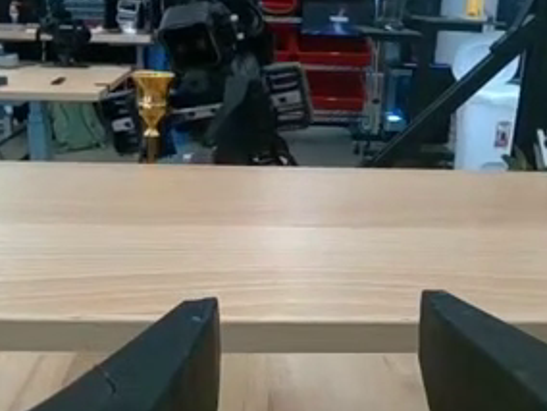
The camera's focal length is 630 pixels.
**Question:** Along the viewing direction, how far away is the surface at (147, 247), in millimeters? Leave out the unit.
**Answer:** 264

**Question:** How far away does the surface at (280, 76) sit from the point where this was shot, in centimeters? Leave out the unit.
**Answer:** 53.4

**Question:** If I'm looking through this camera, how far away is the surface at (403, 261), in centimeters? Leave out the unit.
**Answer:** 26.2

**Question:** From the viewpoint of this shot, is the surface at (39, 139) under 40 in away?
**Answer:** no

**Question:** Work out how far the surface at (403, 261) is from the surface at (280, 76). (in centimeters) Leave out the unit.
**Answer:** 30.7

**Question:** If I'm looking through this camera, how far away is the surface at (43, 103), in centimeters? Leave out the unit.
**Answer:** 223.0

